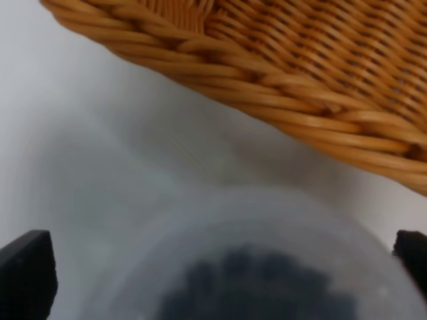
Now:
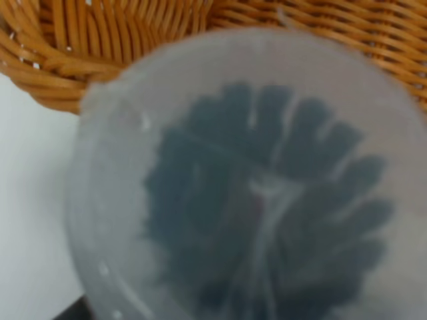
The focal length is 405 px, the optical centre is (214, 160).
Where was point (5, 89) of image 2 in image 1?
[7, 21]
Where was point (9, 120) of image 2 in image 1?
[5, 51]
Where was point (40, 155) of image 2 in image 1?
[31, 91]
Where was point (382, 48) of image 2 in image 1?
[371, 52]
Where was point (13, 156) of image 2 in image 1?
[4, 86]
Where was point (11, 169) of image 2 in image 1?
[0, 99]
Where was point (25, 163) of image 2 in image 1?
[15, 95]
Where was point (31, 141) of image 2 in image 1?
[25, 76]
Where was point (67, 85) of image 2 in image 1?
[89, 12]
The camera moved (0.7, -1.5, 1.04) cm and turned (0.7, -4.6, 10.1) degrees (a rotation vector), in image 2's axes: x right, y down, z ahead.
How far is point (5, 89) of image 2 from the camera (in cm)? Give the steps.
Same point in image 1: (7, 21)
Lens distortion: small
With the camera's turn undone = (7, 21) rotated by (-0.7, 4.6, -10.1) degrees = (27, 66)
Parallax in y = 66 - 89 = -23 px
Pixels from centre = 66 - 160 = -94 px
Depth = (focal length * move down - pixels from centre * move ahead) / parallax = (405 * (-1.5) - (-94) * 1.04) / (-23) = (-607.5 - (-97.76)) / (-23) = -509.74 / (-23) = 22.2 cm
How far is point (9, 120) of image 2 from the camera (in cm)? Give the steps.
Same point in image 1: (5, 51)
Lens distortion: small
With the camera's turn undone = (5, 51) rotated by (-0.7, 4.6, -10.1) degrees = (30, 94)
Parallax in y = 94 - 120 = -26 px
Pixels from centre = 94 - 160 = -66 px
Depth = (focal length * move down - pixels from centre * move ahead) / parallax = (405 * (-1.5) - (-66) * 1.04) / (-26) = (-607.5 - (-68.64)) / (-26) = -538.86 / (-26) = 20.7 cm
